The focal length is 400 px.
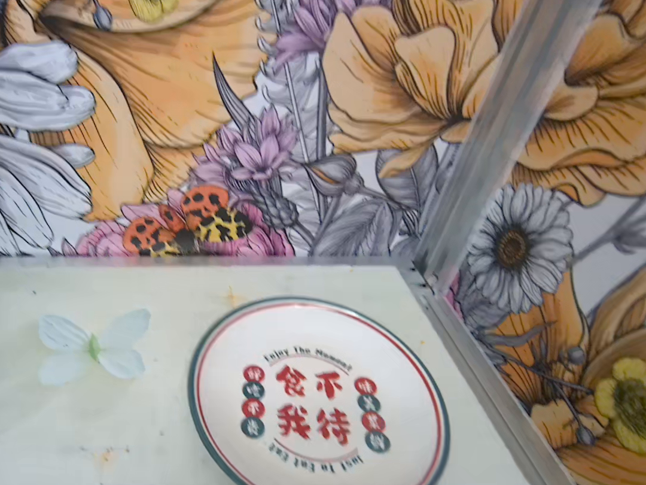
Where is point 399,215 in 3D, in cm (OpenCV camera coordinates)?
(8.5, -2.6, 53.6)

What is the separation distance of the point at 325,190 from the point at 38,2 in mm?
319

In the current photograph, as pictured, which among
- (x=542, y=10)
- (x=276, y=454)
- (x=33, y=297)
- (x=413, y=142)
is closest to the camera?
(x=276, y=454)

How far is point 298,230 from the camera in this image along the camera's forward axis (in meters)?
0.51

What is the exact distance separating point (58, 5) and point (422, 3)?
1.021 ft

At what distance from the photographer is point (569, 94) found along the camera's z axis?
1.441 feet

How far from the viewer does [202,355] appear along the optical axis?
1.028 feet

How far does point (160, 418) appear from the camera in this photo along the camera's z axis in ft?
0.92

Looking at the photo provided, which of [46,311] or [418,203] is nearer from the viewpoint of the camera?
[46,311]

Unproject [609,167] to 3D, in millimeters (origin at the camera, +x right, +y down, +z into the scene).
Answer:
(215, -50, 401)

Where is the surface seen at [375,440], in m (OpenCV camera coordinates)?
(0.039, 0.142, 0.311)

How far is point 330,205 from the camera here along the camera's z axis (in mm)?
500

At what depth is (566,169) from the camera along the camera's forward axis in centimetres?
43.5

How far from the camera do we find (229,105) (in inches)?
15.98

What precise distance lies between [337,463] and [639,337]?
0.24 m

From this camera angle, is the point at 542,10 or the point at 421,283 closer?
the point at 542,10

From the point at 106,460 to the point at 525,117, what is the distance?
1.550 ft

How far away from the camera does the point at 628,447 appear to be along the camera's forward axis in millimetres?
360

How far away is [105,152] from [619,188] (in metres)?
0.44

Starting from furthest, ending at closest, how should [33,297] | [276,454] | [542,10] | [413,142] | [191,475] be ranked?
[413,142], [542,10], [33,297], [276,454], [191,475]

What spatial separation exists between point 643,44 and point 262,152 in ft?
0.96

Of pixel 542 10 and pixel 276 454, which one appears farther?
pixel 542 10

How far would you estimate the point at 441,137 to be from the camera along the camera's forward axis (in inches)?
19.55
